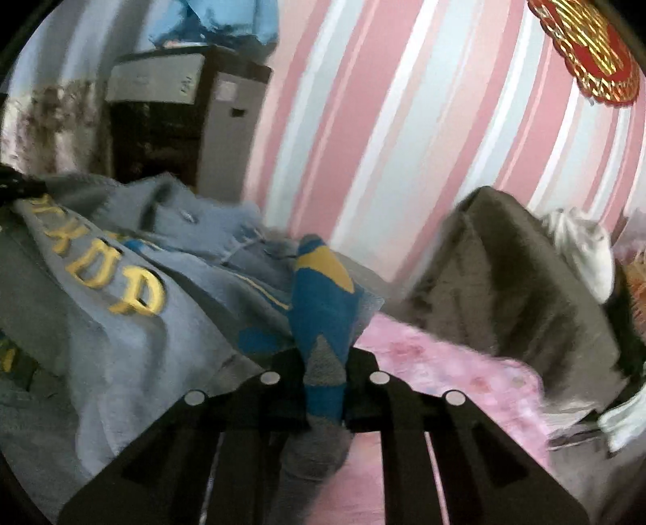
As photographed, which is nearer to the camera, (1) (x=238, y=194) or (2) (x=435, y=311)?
(2) (x=435, y=311)

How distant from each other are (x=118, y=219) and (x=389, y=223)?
68.2 centimetres

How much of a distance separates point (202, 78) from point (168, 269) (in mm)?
383

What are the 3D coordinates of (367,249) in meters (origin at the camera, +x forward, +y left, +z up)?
(0.789, -0.141, 0.051)

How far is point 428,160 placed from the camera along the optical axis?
23.60 inches

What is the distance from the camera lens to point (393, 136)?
23.21 inches

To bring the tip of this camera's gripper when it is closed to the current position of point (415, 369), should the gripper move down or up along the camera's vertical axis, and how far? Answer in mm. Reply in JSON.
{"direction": "down", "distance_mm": 85}

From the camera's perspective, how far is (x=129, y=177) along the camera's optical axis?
19.73 inches

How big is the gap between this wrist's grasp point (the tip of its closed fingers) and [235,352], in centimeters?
7.1

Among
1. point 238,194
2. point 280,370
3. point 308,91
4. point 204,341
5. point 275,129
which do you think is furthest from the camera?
point 238,194

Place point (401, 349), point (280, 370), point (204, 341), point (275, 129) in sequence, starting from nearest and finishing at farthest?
point (280, 370)
point (204, 341)
point (401, 349)
point (275, 129)

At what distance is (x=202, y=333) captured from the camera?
6.20 inches

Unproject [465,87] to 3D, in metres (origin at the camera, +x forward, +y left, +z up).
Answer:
(0.456, -0.380, 0.477)

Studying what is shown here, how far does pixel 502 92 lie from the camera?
424 mm

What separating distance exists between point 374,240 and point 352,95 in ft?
1.443

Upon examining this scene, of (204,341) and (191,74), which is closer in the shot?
(204,341)

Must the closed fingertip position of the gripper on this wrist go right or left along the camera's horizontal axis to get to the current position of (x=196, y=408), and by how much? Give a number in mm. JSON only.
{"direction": "left", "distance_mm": 39}

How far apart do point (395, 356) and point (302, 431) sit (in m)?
0.230

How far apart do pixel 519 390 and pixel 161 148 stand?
2.649 ft

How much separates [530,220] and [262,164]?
783 millimetres

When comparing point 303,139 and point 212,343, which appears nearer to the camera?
point 212,343

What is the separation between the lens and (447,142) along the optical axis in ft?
1.828

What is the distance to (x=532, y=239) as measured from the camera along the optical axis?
1.154 feet

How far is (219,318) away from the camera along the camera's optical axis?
0.169 m

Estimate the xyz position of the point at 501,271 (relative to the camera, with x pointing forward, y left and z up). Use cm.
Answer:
(37.9, -33.4, -1.2)

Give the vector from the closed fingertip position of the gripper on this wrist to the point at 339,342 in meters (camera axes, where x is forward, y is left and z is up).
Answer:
(-0.039, -0.005, 0.008)

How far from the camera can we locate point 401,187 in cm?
66.1
